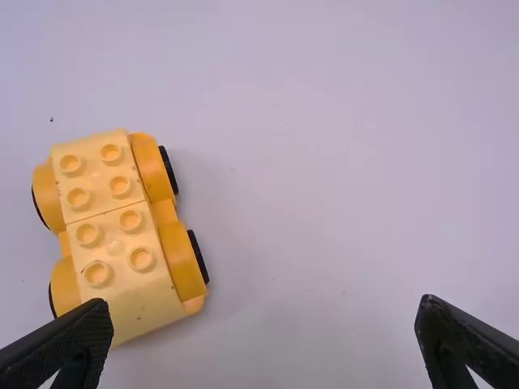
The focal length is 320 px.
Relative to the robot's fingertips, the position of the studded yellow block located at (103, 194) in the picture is higher.
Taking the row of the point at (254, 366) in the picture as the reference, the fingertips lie above it.
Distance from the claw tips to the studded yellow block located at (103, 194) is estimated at 0.082 meters.
